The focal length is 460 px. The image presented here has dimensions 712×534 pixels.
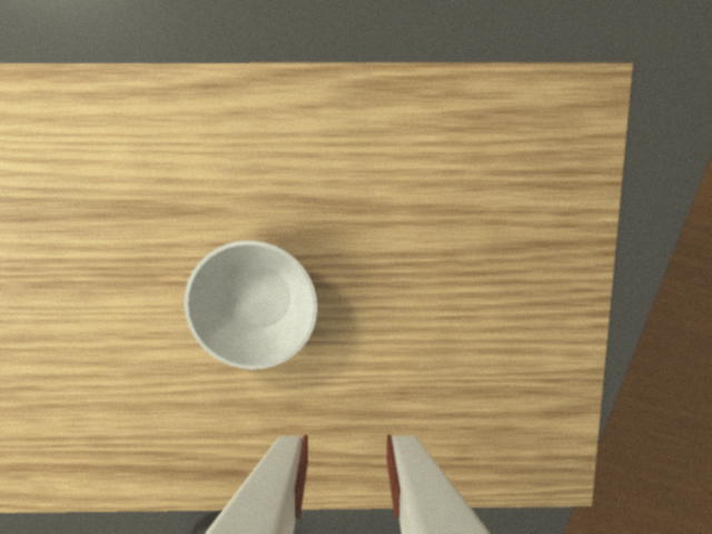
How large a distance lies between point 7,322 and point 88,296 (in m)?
0.072

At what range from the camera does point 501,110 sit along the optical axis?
359 millimetres

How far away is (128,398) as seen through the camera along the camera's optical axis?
39.7cm

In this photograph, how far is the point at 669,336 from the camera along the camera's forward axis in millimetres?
1208

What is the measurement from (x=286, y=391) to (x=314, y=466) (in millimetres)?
75

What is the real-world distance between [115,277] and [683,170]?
1.528ft

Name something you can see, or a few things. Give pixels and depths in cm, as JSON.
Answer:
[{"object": "bowl", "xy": [250, 305], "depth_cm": 38.0}]

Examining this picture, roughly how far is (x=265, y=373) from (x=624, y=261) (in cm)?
31.3

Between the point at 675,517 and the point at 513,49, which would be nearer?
the point at 513,49

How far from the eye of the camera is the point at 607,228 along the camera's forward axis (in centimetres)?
37.6

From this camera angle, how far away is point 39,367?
1.283 ft

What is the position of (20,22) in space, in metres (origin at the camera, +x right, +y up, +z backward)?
(-0.250, 0.182, -0.346)

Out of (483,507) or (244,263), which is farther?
(483,507)

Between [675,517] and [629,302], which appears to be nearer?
[629,302]

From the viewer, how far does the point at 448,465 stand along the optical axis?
1.348 feet

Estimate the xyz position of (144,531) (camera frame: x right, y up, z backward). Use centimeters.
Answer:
(-19.2, -23.9, -42.0)

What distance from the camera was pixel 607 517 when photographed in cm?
129.8

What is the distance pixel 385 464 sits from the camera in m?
0.410
